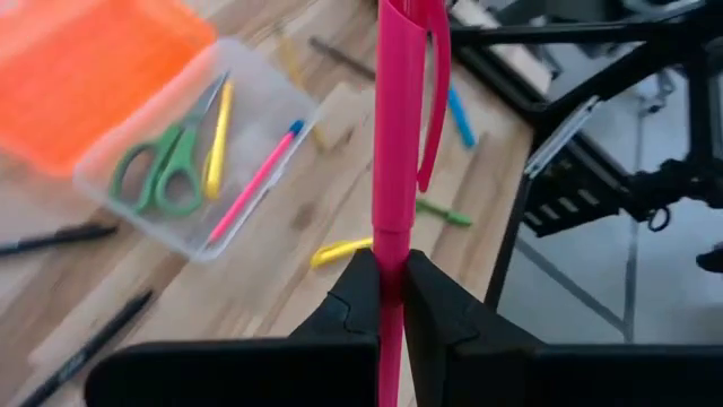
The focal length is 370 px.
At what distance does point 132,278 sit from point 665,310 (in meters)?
2.903

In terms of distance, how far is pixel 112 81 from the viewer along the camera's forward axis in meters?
0.358

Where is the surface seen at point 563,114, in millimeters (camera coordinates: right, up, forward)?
(336, 155, 612)

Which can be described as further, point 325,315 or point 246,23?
point 246,23

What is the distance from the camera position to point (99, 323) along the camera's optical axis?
29.3cm

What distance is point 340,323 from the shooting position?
64 millimetres

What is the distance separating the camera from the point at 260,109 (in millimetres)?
421

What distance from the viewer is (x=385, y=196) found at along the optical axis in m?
0.092

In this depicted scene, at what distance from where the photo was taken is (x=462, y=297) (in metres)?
0.074

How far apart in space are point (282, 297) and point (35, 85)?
0.973 feet

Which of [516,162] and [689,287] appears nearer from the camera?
[516,162]

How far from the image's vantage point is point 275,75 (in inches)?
16.07

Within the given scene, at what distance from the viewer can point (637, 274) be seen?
2247 millimetres

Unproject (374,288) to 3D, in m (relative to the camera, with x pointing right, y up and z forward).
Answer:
(0.002, -0.018, 0.079)

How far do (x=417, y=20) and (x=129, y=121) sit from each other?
0.329 m

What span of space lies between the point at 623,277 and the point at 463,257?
87.62 inches

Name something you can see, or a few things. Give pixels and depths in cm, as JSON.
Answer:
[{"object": "pink pen", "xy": [394, 147], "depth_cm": 8.7}]

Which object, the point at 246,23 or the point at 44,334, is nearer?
the point at 44,334
